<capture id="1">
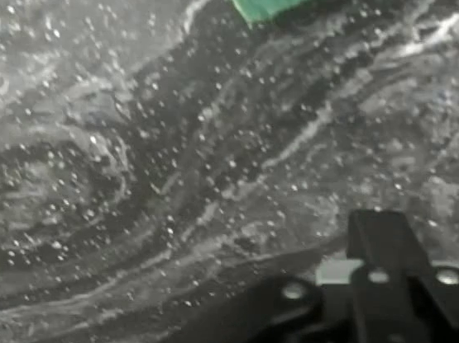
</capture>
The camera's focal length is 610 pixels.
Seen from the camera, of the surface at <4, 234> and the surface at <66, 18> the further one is the surface at <4, 234>.
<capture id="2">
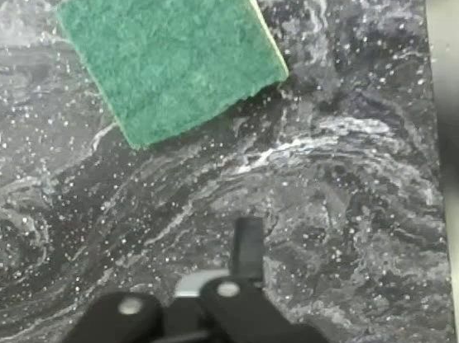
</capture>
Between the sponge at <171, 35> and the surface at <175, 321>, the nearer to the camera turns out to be the surface at <175, 321>.
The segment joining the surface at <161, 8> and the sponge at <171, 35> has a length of one centimetre.
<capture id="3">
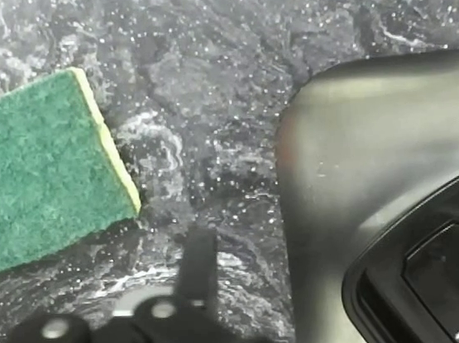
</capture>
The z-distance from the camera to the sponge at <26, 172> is twenty-seven centimetres.
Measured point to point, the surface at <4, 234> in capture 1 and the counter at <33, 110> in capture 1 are six centimetres apart.
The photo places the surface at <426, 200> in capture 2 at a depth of twenty-eight centimetres.
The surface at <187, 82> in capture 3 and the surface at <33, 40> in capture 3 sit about seven centimetres from each other.
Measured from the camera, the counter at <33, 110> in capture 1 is twenty-two centimetres away.
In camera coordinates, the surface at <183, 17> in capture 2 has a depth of twenty-five centimetres.
